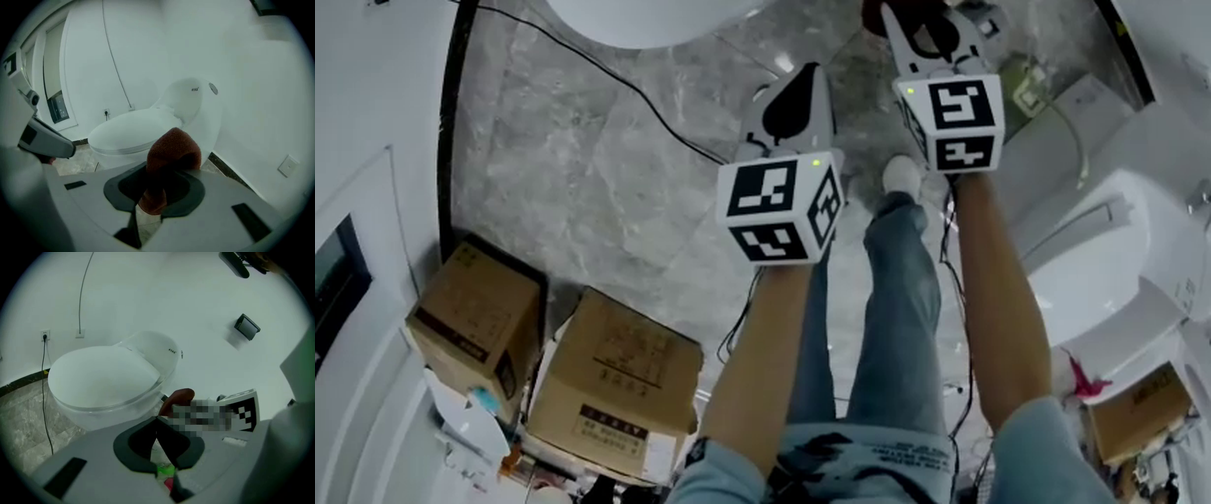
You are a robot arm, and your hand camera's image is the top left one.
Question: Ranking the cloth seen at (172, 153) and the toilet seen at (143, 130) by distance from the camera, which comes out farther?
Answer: The toilet.

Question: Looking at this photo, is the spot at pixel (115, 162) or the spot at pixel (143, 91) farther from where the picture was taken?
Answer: The spot at pixel (143, 91).

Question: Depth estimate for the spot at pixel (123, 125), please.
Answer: 29.5 cm.

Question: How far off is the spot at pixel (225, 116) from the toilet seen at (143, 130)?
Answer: 51.1 cm.

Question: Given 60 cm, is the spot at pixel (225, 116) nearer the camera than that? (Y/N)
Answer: Y.

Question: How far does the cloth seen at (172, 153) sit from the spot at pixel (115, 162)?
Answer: 22.0 cm.

